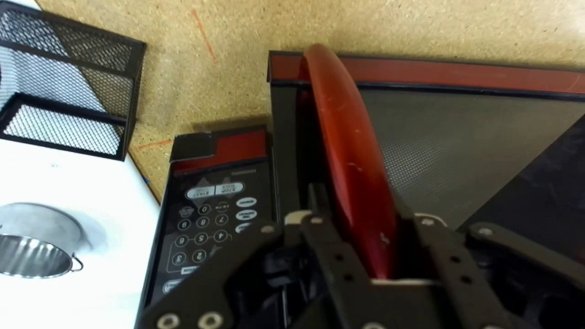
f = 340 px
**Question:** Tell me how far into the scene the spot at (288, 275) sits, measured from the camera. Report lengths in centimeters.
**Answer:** 12.2 cm.

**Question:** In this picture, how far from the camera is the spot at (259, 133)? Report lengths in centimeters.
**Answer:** 34.1 cm.

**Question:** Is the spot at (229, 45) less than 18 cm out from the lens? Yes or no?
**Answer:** No.

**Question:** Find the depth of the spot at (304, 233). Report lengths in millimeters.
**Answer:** 120 mm.

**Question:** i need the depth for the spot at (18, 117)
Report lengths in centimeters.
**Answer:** 32.0 cm.

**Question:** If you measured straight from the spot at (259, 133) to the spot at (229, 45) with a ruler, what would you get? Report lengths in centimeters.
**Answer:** 8.8 cm.

